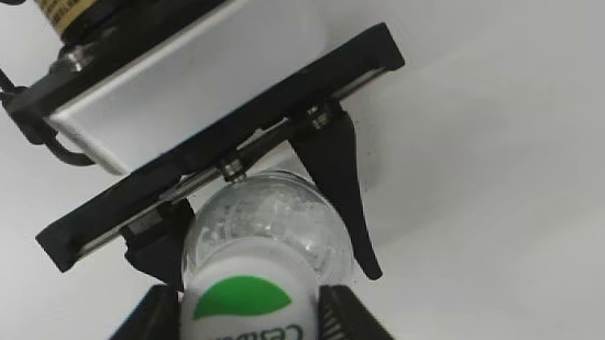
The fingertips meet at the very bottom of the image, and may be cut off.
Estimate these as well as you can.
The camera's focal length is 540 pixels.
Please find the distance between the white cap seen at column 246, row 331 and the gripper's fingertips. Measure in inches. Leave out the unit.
0.5
